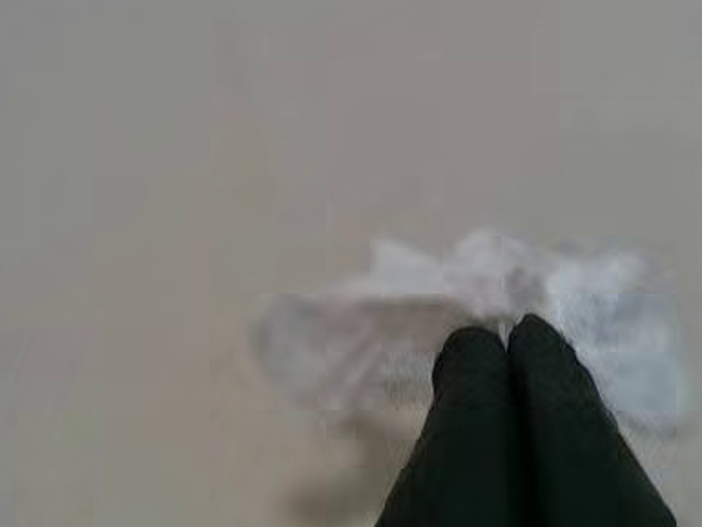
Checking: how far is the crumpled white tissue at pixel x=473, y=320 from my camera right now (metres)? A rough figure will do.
0.11 metres.
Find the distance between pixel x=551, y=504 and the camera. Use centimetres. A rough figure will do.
6 centimetres.
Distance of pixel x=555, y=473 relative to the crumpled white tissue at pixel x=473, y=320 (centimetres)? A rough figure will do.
5 centimetres.
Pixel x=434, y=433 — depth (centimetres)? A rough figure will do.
7 centimetres.
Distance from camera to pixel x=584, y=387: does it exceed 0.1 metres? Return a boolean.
False
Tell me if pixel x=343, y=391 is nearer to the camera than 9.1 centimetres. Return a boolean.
False
